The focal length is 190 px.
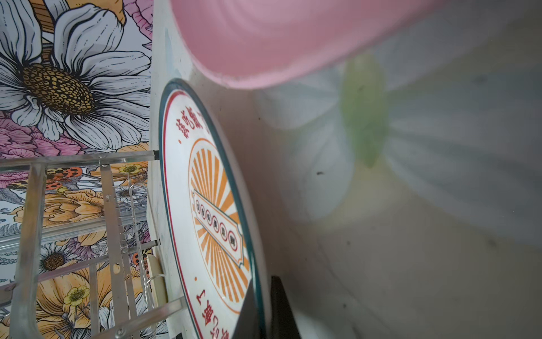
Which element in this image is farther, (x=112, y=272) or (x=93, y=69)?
(x=93, y=69)

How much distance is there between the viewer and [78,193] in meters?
0.595

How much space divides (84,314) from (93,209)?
34.5 cm

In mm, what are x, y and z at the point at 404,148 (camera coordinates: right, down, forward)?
(36, -7, 49)

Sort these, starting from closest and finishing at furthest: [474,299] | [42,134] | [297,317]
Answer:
[474,299]
[297,317]
[42,134]

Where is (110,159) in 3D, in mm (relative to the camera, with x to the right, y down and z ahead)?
(-237, -29, 290)

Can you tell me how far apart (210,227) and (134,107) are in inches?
15.50

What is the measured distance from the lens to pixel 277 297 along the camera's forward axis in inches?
2.99

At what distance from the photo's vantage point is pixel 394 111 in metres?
0.050

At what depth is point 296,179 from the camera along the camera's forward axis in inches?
3.19

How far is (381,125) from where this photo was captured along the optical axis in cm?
5.2

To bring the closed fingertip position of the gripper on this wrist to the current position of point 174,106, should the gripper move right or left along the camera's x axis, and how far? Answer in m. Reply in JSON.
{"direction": "left", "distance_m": 0.069}

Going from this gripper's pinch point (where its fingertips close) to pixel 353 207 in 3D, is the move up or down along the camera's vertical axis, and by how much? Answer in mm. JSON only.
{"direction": "up", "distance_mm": 42}

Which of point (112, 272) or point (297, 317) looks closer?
point (297, 317)

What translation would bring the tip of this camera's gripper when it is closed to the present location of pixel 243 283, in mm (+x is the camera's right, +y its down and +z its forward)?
(-13, 11, 26)

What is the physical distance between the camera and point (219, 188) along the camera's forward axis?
130mm

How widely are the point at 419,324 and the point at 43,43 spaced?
1.553ft

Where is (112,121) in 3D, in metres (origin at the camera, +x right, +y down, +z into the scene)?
(-0.340, -0.121, 0.421)

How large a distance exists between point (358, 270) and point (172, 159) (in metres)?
0.188

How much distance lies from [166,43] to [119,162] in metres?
0.186

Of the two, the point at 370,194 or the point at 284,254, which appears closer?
the point at 370,194

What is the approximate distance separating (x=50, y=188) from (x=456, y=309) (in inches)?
31.90

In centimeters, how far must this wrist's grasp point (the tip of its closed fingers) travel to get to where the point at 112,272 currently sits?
21.9

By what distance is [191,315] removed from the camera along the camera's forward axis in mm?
189

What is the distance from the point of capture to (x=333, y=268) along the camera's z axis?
0.239 feet

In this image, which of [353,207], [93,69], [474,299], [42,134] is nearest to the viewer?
[474,299]

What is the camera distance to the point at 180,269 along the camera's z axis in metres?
0.213
